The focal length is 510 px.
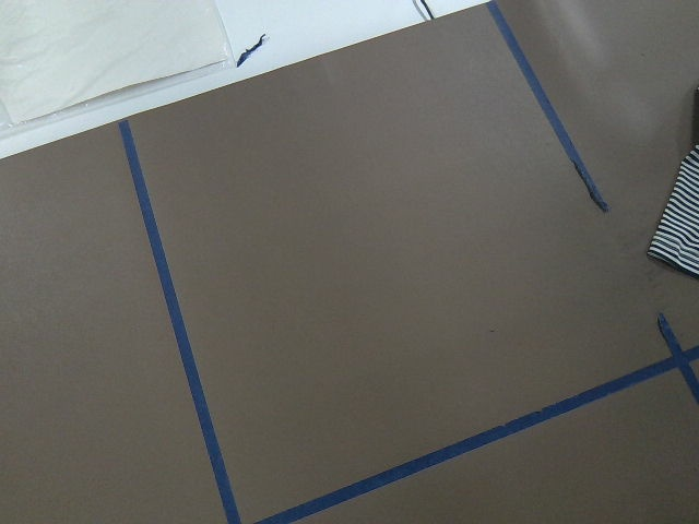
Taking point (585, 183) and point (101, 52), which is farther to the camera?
point (101, 52)

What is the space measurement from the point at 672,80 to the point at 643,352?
0.28 meters

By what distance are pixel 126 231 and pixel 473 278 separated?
325 mm

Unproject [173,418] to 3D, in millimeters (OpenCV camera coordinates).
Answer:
(-150, 131, 431)

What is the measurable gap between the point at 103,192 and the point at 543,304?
0.42 metres

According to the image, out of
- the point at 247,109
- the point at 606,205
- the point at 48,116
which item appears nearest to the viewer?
the point at 606,205

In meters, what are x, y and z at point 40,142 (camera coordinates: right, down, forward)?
(-0.370, -0.147, 0.606)

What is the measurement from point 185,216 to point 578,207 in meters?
0.37

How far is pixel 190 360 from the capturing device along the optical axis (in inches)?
17.49

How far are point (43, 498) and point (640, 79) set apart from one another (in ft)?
2.21

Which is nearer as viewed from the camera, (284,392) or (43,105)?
(284,392)

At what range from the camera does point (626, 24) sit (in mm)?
530

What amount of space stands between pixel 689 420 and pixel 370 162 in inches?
14.12

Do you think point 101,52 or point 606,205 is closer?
point 606,205

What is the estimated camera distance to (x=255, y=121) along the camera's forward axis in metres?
0.51

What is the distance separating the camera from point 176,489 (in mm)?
416

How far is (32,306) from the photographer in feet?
1.51

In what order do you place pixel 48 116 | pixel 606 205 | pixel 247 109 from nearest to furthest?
pixel 606 205
pixel 247 109
pixel 48 116

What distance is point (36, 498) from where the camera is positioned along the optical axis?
16.37 inches

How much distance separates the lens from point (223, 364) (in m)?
0.44

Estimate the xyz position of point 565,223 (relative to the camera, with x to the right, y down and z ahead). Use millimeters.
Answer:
(200, -39, 473)

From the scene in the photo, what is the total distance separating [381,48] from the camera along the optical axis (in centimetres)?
52.6

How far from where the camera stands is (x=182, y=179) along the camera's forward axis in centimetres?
49.0
